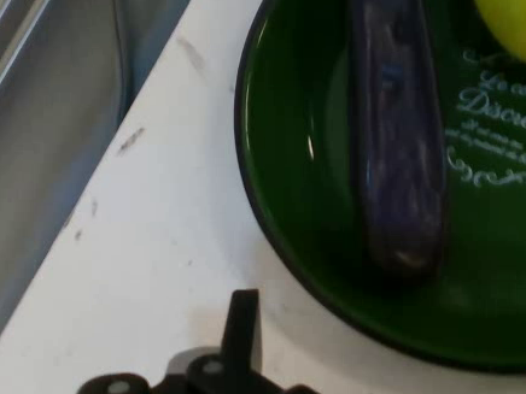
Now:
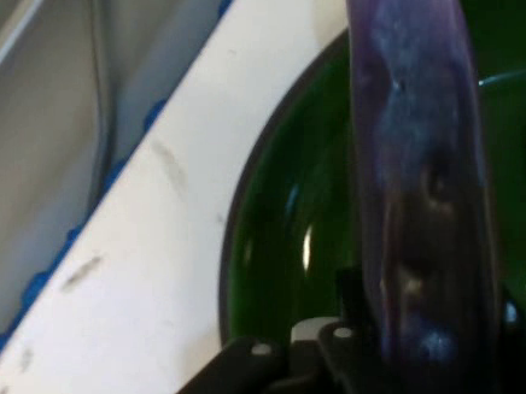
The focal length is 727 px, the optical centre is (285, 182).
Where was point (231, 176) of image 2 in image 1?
[237, 57]
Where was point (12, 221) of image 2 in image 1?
[55, 165]
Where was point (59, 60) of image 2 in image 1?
[86, 20]
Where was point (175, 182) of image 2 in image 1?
[195, 66]
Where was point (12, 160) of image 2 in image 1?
[53, 109]
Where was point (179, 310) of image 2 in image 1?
[206, 158]
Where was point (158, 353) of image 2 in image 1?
[193, 190]
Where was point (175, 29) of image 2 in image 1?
out of view
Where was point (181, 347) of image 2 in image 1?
[210, 184]
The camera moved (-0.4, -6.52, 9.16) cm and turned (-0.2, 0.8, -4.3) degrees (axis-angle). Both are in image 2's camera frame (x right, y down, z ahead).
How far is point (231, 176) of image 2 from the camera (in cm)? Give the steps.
Match in image 1: (237, 57)
Lens distortion: small
Corrected for the turn = (237, 57) rotated by (0.2, -0.8, 4.3) degrees = (236, 51)
Shift in y = 51 - 176 = -125 px
Pixels from centre = 51 - 182 = -131 px
Depth = (focal length * move down - pixels from centre * move ahead) / shift = (727 * (-6.52) - (-131) * 9.16) / (-125) = (-4740.04 - (-1199.96)) / (-125) = -3540.08 / (-125) = 28.3 cm
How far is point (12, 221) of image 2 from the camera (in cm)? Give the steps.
Match in image 1: (55, 165)
Lens distortion: small
Corrected for the turn = (55, 165) rotated by (0.2, -0.8, 4.3) degrees = (46, 145)
Shift in y = 145 - 221 = -76 px
Pixels from centre = 145 - 182 = -37 px
Depth = (focal length * move down - pixels from centre * move ahead) / shift = (727 * (-6.52) - (-37) * 9.16) / (-76) = (-4740.04 - (-338.92)) / (-76) = -4401.12 / (-76) = 57.9 cm
